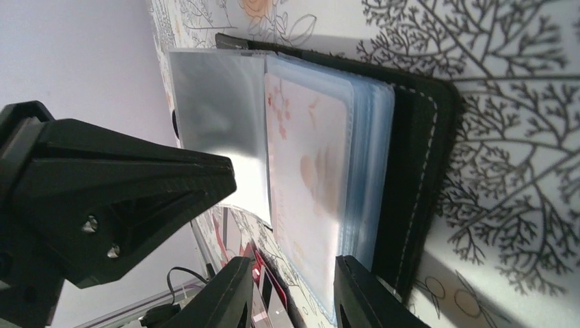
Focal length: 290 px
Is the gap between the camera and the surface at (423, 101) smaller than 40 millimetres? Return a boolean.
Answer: false
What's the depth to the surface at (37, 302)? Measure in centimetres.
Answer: 11.3 centimetres
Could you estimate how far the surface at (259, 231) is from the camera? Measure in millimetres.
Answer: 223 millimetres
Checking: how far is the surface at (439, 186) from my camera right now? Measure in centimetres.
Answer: 7.0 centimetres
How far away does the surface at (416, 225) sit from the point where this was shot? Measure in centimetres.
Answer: 7.7 centimetres
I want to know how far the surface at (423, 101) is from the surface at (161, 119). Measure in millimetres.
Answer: 654 millimetres
